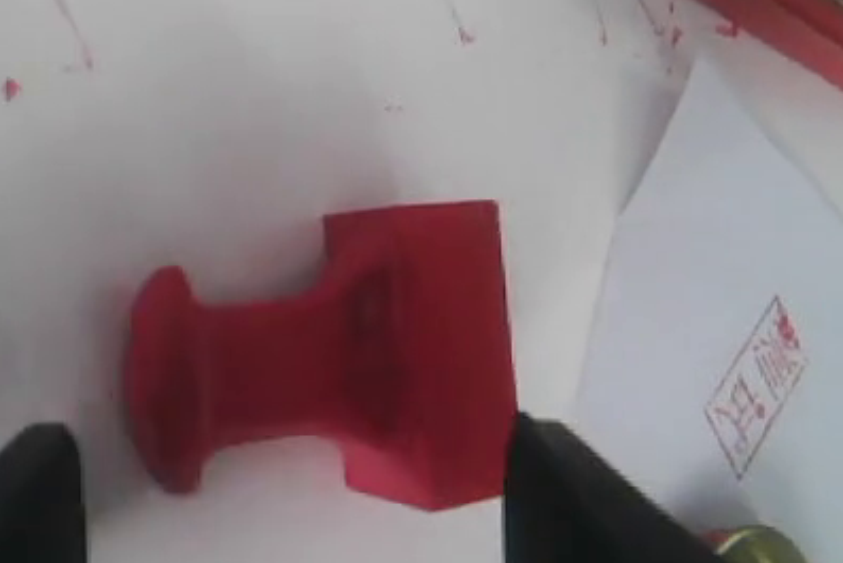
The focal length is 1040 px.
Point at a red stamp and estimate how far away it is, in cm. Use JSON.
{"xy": [336, 362], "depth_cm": 15.3}
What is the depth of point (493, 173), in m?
0.193
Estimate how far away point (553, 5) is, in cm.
21.1
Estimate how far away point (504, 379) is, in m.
0.152
